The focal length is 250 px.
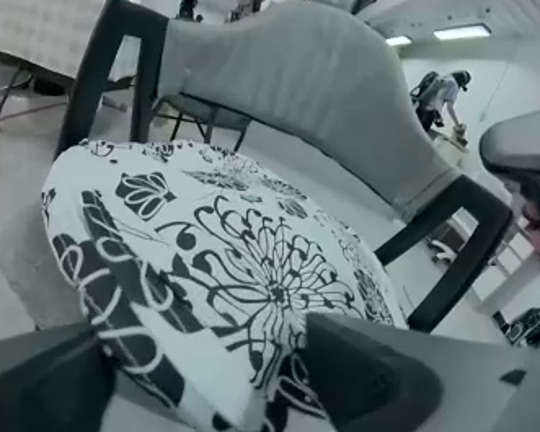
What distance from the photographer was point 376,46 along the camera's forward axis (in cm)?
39.6

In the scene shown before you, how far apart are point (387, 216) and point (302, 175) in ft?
3.068

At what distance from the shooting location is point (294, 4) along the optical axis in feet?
1.202

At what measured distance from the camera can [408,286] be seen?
4.672 ft

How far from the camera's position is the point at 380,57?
15.63 inches

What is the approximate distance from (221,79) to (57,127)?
1.120 m

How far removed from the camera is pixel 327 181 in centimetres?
218.9

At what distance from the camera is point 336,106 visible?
43.0cm

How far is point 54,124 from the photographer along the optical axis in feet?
2.937

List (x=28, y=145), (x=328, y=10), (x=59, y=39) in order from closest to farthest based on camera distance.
(x=328, y=10)
(x=59, y=39)
(x=28, y=145)

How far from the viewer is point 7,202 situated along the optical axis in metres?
0.492

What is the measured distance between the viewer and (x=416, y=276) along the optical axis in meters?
1.604

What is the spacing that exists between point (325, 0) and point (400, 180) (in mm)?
8317

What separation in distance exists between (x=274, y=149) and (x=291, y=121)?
164.7cm

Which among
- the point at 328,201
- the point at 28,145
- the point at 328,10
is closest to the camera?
the point at 328,10

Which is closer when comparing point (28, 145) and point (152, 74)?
point (152, 74)

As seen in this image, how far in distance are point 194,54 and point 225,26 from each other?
79 mm

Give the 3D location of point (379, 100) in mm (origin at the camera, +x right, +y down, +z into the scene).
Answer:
(200, -198, 407)

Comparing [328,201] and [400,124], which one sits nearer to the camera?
[400,124]

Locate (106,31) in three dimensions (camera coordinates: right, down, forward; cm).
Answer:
(-14.7, -17.8, 16.3)

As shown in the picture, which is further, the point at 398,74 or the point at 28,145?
the point at 28,145

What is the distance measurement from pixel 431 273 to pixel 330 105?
1869 millimetres

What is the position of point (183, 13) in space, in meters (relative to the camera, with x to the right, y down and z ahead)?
(-1.131, -2.995, 2.787)
